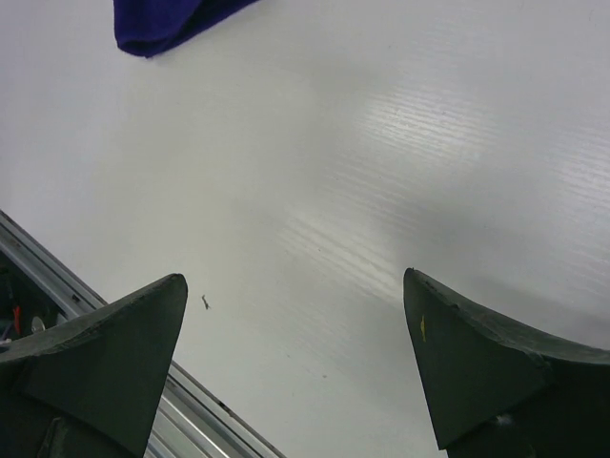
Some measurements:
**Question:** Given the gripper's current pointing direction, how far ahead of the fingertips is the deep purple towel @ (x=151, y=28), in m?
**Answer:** 0.229

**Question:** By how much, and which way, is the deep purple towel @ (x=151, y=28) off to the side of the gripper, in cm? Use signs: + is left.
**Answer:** +11.6

